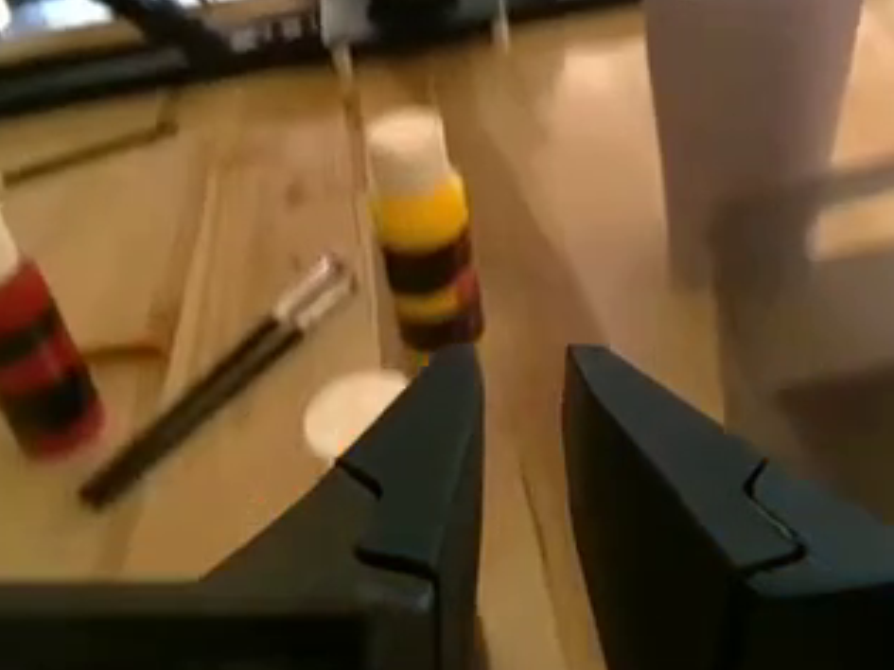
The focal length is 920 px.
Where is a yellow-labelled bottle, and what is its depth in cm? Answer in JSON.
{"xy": [418, 188], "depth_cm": 30.6}
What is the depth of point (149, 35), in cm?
65.0
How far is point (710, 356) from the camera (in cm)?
33.6
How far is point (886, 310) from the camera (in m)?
0.304
